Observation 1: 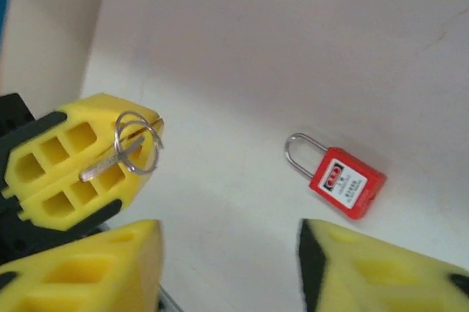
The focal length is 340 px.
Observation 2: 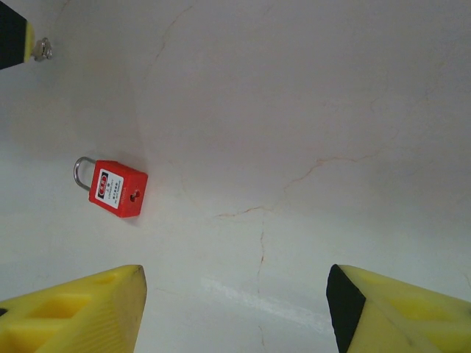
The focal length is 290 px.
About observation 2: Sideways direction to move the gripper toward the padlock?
left
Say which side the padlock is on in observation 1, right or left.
right
